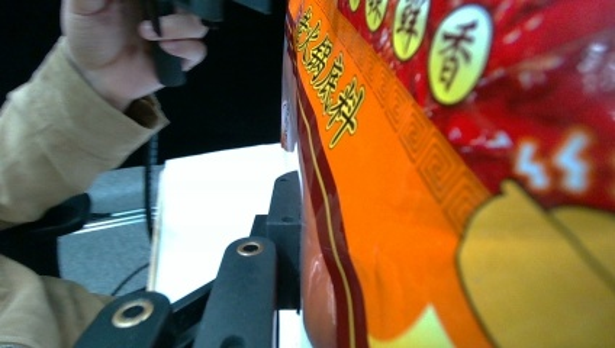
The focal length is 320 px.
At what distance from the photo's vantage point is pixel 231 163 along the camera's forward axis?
56.2 centimetres

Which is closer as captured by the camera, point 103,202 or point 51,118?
point 51,118

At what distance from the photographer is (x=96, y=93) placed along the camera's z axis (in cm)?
27.5

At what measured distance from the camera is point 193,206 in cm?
47.5

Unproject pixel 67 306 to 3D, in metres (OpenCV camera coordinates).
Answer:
(-0.269, 0.149, 0.351)

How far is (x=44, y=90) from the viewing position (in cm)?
27.8

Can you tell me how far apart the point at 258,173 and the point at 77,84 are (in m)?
0.302

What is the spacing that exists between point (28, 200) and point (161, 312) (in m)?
0.412

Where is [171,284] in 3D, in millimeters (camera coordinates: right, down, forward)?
(-159, 130, 369)

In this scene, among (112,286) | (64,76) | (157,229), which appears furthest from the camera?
(112,286)

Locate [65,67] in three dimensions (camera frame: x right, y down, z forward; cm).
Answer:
(-20.2, -8.9, 26.3)

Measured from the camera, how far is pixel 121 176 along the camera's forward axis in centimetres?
152.4

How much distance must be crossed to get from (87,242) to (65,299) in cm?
112.2

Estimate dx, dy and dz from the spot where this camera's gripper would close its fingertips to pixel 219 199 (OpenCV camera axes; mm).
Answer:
(-143, 33, 374)

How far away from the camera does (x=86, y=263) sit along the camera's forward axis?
47.50 inches

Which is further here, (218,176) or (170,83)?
(218,176)

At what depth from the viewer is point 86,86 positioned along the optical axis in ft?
0.887

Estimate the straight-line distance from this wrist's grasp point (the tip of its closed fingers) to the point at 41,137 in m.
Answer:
0.322

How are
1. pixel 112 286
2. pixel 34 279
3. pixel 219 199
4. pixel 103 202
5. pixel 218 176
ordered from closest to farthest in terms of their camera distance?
pixel 34 279
pixel 219 199
pixel 218 176
pixel 112 286
pixel 103 202

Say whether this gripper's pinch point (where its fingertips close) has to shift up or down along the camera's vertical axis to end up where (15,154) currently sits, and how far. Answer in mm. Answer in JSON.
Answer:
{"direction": "up", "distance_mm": 26}

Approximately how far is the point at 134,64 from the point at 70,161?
0.133 metres

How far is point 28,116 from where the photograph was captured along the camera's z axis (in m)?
0.290

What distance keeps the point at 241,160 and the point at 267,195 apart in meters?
0.111

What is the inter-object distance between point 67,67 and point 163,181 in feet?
0.926

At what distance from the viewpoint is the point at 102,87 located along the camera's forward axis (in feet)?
0.900

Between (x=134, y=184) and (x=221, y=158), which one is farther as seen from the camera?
(x=134, y=184)
